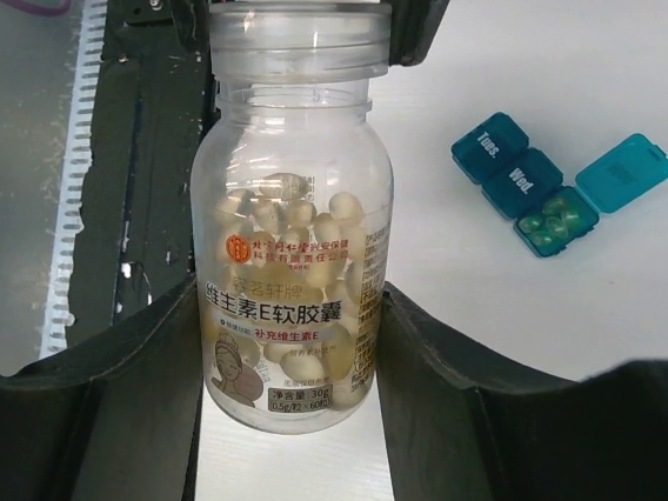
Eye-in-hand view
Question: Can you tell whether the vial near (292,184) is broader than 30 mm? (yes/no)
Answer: Yes

